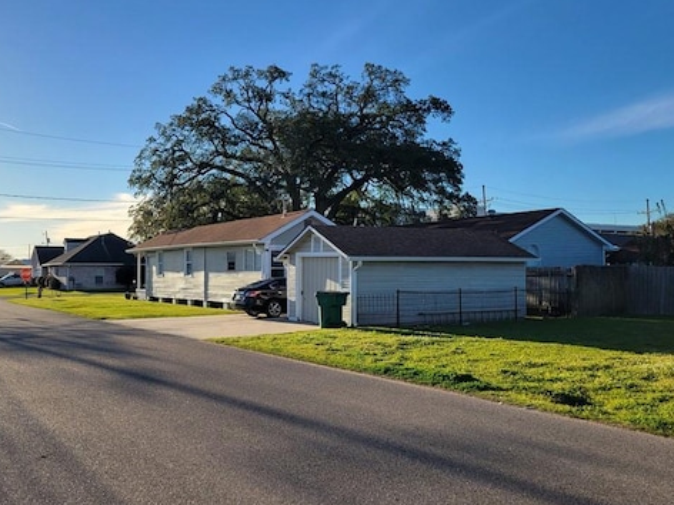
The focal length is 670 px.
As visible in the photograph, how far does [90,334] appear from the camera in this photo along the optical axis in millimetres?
18420

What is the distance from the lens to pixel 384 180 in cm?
4533

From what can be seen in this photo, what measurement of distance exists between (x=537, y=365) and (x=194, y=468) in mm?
7815

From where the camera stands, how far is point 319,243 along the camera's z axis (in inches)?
865

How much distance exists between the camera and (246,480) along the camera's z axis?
5538 mm

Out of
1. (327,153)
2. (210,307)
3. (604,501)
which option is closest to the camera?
(604,501)

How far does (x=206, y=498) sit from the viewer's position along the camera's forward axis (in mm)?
5064

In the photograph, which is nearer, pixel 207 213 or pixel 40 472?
pixel 40 472

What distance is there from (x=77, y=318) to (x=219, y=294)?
7.66 m

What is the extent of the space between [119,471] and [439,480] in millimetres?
2731

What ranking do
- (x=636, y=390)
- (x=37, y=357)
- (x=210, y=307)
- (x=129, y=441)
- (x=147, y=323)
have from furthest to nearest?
(x=210, y=307), (x=147, y=323), (x=37, y=357), (x=636, y=390), (x=129, y=441)

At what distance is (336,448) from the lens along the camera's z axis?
6577 mm

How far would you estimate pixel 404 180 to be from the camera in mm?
44679

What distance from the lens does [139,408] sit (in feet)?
27.4

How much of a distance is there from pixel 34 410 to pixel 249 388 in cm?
299

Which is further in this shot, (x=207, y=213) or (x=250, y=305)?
(x=207, y=213)

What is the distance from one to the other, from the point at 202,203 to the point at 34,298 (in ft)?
41.6

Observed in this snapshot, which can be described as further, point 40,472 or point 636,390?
point 636,390

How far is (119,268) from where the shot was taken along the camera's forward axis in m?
60.1

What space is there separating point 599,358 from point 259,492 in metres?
9.24

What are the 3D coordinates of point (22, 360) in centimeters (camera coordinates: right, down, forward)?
(-625, 214, 1299)

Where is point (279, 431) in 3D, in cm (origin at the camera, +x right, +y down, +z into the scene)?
(-63, 194, 723)

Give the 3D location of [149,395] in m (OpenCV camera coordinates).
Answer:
(-2.63, 2.00, 9.24)
